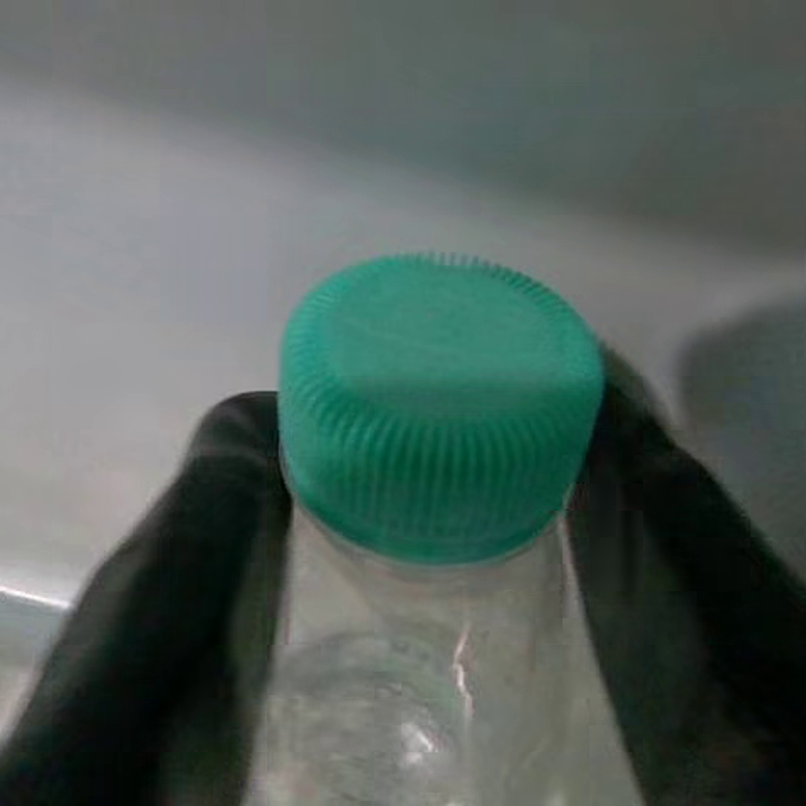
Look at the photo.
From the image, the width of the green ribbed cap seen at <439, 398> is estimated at 34 millimeters.
